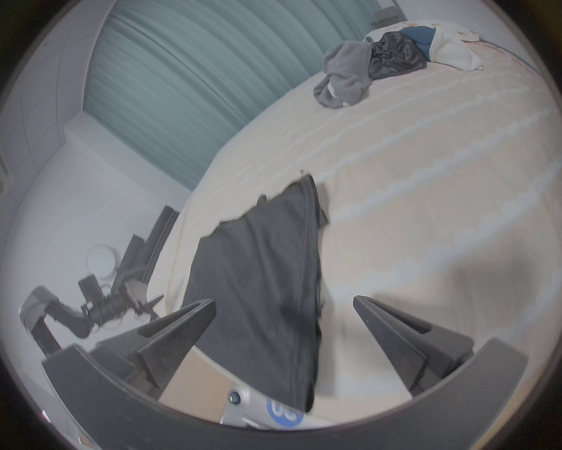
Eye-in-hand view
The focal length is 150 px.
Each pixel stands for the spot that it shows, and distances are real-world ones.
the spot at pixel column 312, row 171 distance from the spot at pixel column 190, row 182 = 257.0 centimeters
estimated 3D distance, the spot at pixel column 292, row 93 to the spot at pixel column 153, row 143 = 206.8 centimeters
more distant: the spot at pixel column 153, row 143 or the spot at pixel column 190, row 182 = The spot at pixel column 190, row 182
